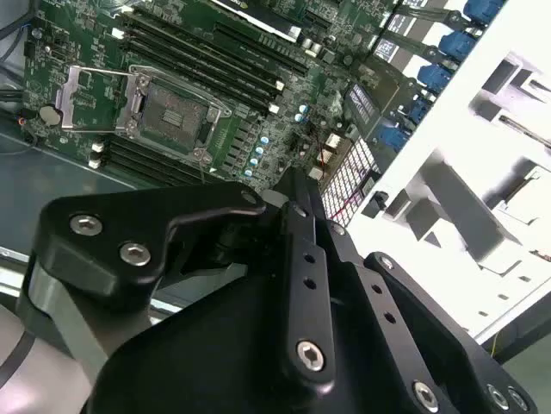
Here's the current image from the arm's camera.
**From the camera's point of view, is the spot at pixel <83, 21> more than 8.4 inches away? Reply YES or NO.**
YES.

**What is the distance between the camera and the spot at pixel <188, 44>, in inches?**
11.9 inches.

**Next, the distance between the spot at pixel <537, 185> and the spot at pixel <423, 106>. (Unit: inches)**
9.9 inches.

**Which object, the spot at pixel <114, 281> or the spot at pixel <522, 131>, has more distance to the camera?**
The spot at pixel <522, 131>.

**Say how far the spot at pixel <188, 44> is from the spot at pixel <522, 131>. (Unit: inches)**
13.2 inches.

**I want to know how far the spot at pixel <423, 106> is from the camera. (Unit: inches)**
8.3 inches.

**Camera distance of the spot at pixel <537, 185>, in inches?**
14.4 inches.

